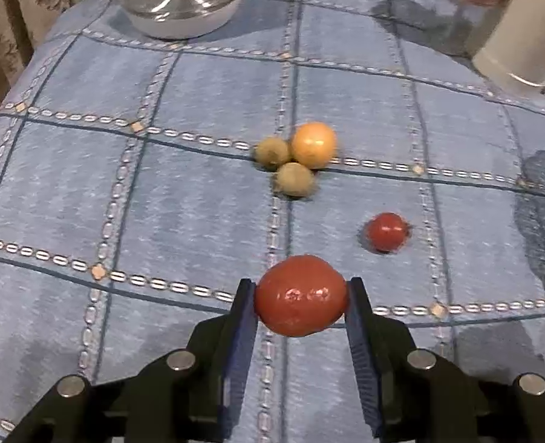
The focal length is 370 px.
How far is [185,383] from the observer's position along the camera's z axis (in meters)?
0.073

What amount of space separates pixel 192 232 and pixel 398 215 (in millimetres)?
154

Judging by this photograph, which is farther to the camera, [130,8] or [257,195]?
[130,8]

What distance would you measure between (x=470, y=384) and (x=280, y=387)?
0.593ft

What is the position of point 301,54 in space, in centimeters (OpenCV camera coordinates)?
(3.0, -18.0, 37.4)

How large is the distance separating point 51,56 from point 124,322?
0.289 meters

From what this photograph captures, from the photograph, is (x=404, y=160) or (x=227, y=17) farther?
(x=227, y=17)

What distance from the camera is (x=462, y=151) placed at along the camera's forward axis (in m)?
0.329

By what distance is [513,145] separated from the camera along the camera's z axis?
0.341 m

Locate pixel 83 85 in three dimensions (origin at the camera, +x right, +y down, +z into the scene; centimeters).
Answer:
(-18.8, -12.8, 31.4)

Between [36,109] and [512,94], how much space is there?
1.793ft

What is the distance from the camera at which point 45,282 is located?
0.235 meters

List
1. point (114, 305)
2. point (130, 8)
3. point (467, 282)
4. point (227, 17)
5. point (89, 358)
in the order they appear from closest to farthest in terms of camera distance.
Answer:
point (89, 358) → point (114, 305) → point (467, 282) → point (130, 8) → point (227, 17)

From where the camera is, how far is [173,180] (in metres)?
0.289

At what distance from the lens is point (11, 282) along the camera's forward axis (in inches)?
8.98

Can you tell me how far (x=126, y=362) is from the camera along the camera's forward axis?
223mm

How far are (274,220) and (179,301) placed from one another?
0.307 feet

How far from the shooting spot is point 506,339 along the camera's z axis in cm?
24.8

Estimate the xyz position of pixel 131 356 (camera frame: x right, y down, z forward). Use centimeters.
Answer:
(-9.5, 9.1, 22.5)

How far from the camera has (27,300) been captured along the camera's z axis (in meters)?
0.226

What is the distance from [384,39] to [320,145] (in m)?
0.226

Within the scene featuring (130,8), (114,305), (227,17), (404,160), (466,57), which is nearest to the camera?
(114,305)
